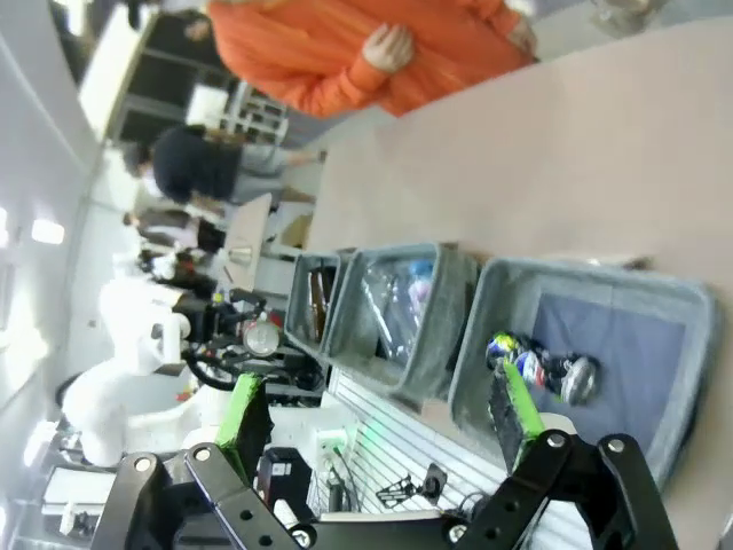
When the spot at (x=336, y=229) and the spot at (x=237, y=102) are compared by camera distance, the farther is the spot at (x=237, y=102).
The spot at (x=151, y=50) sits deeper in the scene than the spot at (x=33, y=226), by 1.62 meters.
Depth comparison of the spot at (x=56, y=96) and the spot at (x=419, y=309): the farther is the spot at (x=56, y=96).
